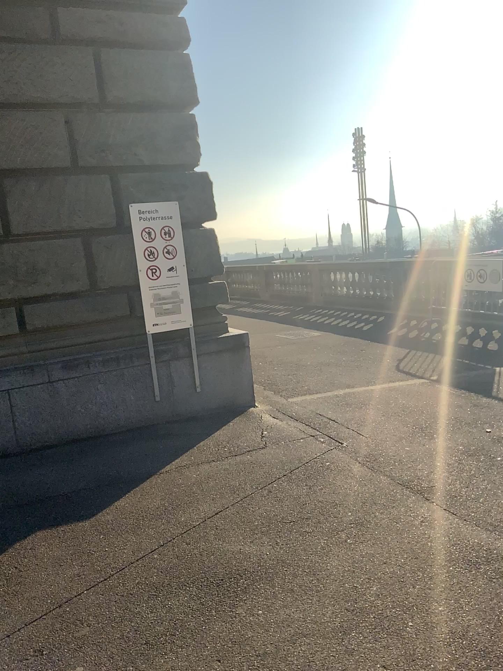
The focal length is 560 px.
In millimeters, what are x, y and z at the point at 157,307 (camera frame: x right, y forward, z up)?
(-812, 4855, 187)

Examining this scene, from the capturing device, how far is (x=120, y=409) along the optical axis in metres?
4.84

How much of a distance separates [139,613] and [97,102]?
394 centimetres

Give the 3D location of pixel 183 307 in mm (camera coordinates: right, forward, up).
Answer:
(-587, 4879, 188)

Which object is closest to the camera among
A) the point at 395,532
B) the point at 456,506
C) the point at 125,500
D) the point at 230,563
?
the point at 230,563

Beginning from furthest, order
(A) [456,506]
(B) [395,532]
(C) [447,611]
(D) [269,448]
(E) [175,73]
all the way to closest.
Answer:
1. (E) [175,73]
2. (D) [269,448]
3. (A) [456,506]
4. (B) [395,532]
5. (C) [447,611]

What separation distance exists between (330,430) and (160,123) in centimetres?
300

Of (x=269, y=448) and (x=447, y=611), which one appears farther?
(x=269, y=448)

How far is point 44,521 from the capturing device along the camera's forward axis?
10.7 feet

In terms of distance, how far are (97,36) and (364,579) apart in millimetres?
4438

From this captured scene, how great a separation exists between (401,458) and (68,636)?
2.43m

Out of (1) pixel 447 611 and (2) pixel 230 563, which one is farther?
(2) pixel 230 563

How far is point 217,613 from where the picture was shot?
7.75 ft

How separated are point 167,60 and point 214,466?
3.44 metres

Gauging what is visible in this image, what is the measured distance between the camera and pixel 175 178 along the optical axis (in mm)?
4938

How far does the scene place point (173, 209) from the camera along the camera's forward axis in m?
4.78

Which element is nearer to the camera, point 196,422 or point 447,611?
point 447,611

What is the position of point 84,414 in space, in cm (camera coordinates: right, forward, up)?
(-140, 467, -72)

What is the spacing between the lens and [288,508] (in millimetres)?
3232

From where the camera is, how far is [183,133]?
495 centimetres

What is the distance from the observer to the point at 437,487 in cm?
321

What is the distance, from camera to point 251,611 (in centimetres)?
236

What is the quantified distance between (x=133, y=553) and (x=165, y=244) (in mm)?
2700
